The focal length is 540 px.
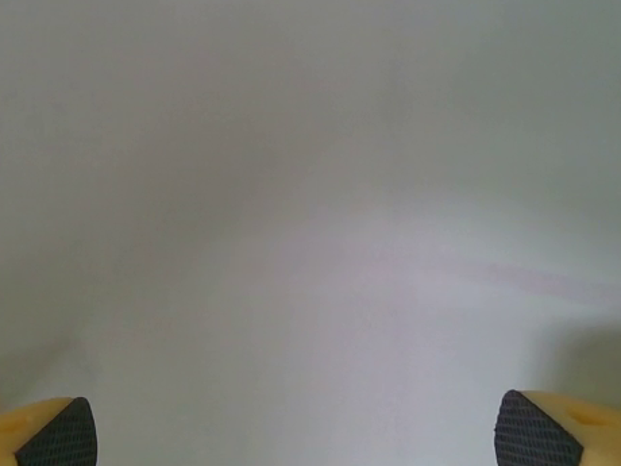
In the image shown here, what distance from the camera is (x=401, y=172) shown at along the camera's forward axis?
0.120 metres

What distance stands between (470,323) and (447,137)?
0.038 meters

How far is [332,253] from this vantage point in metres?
0.144

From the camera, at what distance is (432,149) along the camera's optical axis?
4.40 inches

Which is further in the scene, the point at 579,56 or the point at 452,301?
the point at 452,301

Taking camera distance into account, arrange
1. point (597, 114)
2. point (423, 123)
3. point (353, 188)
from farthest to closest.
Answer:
point (353, 188)
point (423, 123)
point (597, 114)

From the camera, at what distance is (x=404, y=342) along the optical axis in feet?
0.414

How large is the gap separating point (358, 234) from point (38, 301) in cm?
8.8

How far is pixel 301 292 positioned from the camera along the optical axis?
0.516 ft

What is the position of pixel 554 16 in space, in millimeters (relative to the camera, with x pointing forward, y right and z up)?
(88, 40, 35)

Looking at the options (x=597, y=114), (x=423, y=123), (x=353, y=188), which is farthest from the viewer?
(x=353, y=188)

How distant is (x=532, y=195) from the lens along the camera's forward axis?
96 millimetres

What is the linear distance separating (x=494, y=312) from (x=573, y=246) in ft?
0.069

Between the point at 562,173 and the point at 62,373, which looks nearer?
the point at 562,173

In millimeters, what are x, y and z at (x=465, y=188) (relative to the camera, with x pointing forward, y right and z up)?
(107, 30, 9)

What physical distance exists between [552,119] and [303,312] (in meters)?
0.091

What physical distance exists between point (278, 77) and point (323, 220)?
0.044 meters

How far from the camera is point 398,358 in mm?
129

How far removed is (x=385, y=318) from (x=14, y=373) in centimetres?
9.8

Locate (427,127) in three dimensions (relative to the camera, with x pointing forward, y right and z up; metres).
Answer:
(0.112, 0.024, 0.022)

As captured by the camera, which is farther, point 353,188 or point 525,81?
point 353,188

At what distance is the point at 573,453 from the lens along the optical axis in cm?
7.2

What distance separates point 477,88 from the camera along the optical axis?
0.332 ft
